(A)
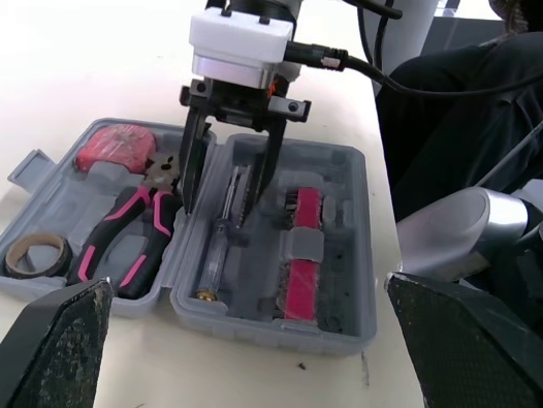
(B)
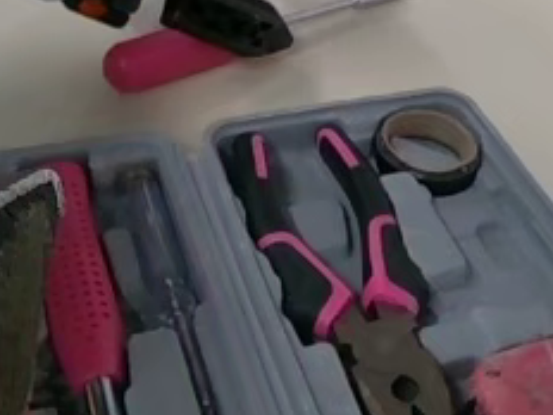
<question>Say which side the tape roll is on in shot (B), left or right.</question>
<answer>Right</answer>
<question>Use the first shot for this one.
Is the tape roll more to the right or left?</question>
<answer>Left</answer>
